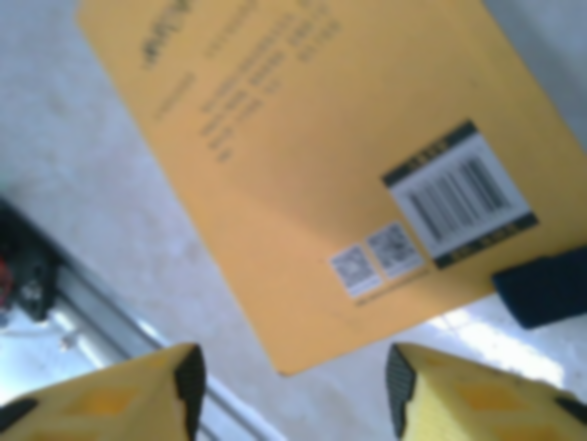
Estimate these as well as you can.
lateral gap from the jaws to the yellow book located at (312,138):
0.7 centimetres to the right
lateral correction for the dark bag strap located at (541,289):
right
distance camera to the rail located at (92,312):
26.2 centimetres
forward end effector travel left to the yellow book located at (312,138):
6.9 centimetres
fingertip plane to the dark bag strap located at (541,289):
2.1 centimetres
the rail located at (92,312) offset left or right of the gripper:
14.8 centimetres to the left
